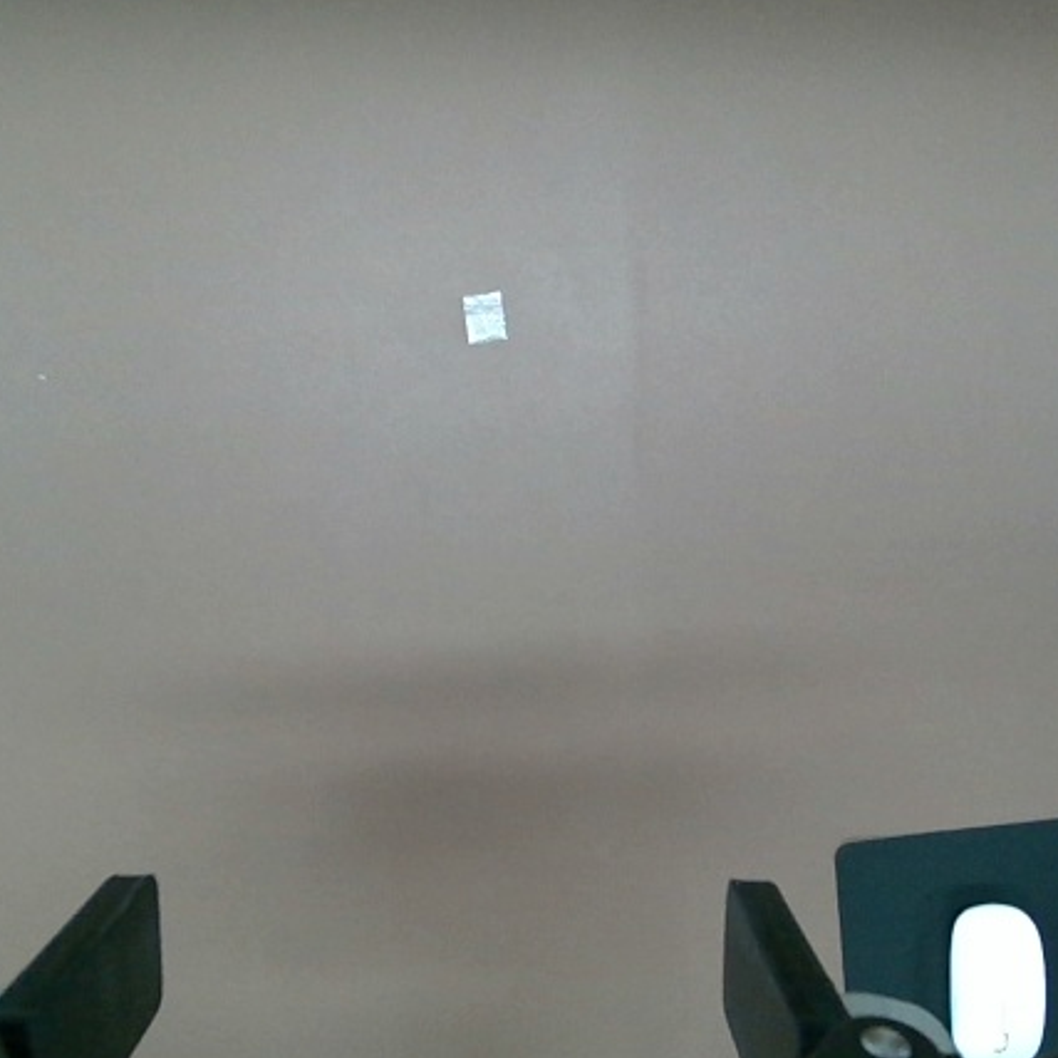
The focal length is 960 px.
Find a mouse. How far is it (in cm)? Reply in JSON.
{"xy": [994, 987], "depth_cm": 61.5}
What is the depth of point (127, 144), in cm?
58.4
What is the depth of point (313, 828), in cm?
62.4
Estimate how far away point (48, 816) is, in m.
0.624
